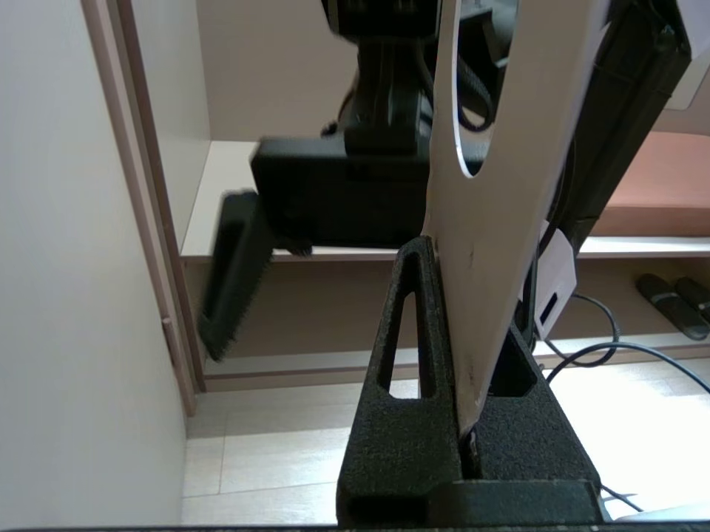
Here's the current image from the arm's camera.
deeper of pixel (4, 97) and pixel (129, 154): pixel (129, 154)
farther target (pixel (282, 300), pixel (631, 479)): pixel (282, 300)
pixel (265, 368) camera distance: 1169 mm
